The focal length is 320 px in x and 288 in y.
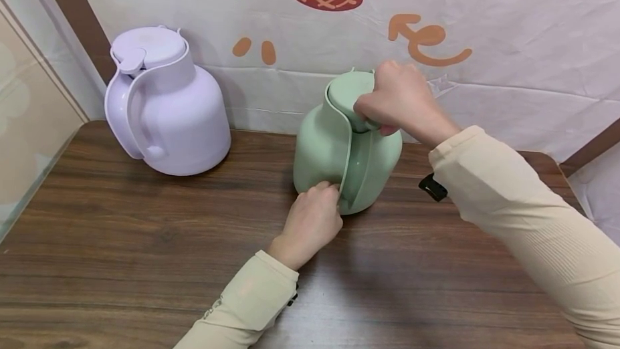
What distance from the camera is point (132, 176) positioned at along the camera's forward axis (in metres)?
0.584

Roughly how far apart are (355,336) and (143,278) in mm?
317

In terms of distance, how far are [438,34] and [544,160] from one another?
0.443m

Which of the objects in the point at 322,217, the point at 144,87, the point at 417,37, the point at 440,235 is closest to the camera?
the point at 322,217

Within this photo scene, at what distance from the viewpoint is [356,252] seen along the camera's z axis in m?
0.532

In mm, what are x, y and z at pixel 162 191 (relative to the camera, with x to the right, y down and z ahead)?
(-258, 32, 571)

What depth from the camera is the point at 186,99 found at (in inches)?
17.70

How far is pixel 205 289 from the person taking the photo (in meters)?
0.479

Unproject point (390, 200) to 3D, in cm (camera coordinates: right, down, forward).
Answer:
(14.9, 5.4, 59.7)

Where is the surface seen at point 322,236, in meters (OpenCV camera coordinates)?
(0.013, 0.074, 0.352)

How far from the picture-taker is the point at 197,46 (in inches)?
19.68

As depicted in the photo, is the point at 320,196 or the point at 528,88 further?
the point at 528,88

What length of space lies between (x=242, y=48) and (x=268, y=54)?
1.64 inches

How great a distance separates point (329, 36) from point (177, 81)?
0.236 metres

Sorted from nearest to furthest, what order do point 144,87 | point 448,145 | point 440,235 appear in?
point 448,145, point 144,87, point 440,235

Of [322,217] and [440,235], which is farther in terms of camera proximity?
[440,235]

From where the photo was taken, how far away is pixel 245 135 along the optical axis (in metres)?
0.675

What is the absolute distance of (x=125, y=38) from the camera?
1.331 feet

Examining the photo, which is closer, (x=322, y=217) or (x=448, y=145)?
(x=448, y=145)

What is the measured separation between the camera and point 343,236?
0.550m

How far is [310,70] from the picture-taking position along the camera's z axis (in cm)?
54.2

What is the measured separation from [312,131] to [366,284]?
27.5 centimetres

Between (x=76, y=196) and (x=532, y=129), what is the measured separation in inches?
34.71
